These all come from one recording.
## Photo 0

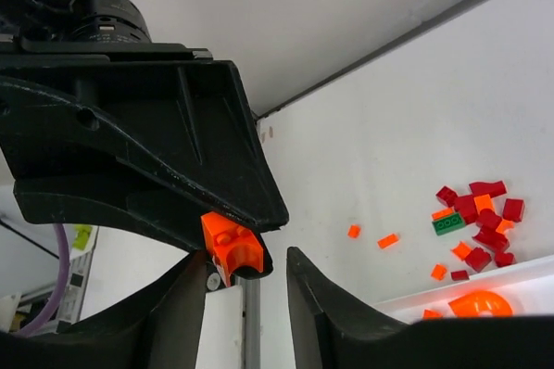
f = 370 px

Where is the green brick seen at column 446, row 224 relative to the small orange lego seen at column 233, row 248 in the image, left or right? right
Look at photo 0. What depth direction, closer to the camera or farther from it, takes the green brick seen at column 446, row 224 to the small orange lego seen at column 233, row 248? closer
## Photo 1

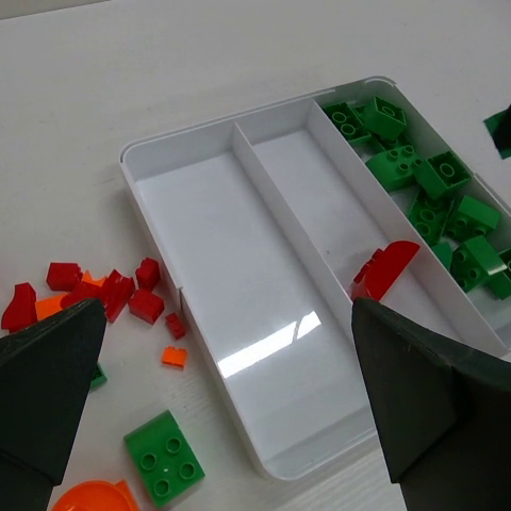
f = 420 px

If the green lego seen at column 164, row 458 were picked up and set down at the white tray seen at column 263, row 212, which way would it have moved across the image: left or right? right
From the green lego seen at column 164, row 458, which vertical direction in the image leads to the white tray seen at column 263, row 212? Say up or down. up
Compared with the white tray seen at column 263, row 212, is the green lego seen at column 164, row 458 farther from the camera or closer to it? closer
